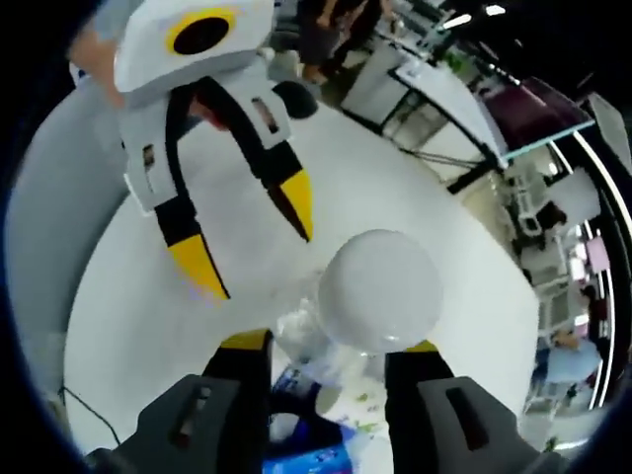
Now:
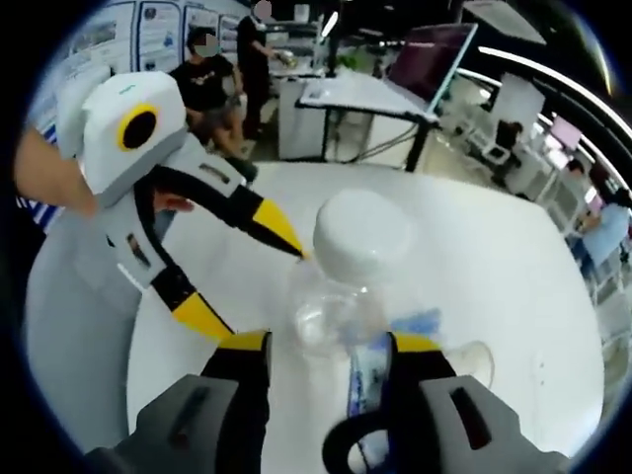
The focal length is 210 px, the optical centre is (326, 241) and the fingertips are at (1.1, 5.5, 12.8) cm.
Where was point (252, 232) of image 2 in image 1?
[272, 194]
